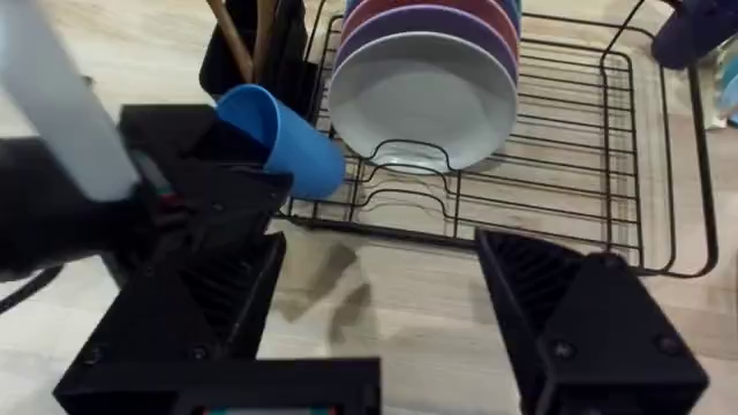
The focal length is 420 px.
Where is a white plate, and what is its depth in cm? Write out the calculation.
Location: (427, 97)
Opposite edges: (329, 103), (517, 103)
Size in pixels = 517 - 329 = 188 px
True size ≈ 17.0 cm
Depth = focal length · true size / size in pixels = 420 · 17.0 / 188 = 38.0 cm
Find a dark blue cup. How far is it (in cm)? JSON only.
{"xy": [692, 29], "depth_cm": 45.6}
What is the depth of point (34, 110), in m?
0.131
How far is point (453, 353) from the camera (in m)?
0.409
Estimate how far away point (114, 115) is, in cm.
48.5
